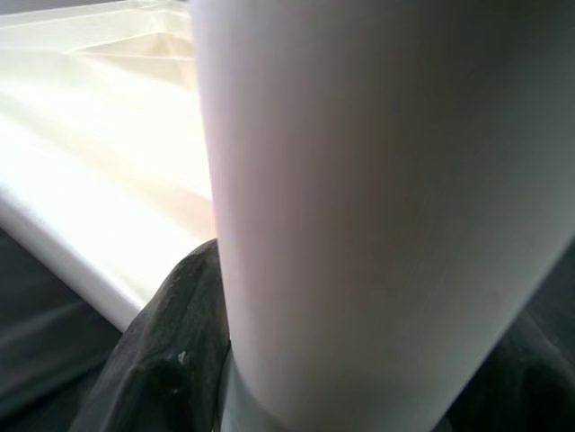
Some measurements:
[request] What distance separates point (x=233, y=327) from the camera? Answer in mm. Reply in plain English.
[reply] The distance between the lens and point (x=233, y=327) is 63 millimetres.
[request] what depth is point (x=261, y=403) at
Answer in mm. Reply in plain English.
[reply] Point (x=261, y=403) has a depth from the camera of 62 millimetres.
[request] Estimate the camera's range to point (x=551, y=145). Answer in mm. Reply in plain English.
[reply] The depth at point (x=551, y=145) is 47 millimetres.
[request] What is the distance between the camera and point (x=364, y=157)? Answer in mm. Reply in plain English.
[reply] Along the camera's viewing axis, point (x=364, y=157) is 47 millimetres out.
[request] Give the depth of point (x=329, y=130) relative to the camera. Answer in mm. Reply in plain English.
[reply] From the lens, point (x=329, y=130) is about 47 millimetres away.
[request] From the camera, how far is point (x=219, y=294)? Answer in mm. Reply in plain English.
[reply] Seen from the camera, point (x=219, y=294) lies at a depth of 64 millimetres.
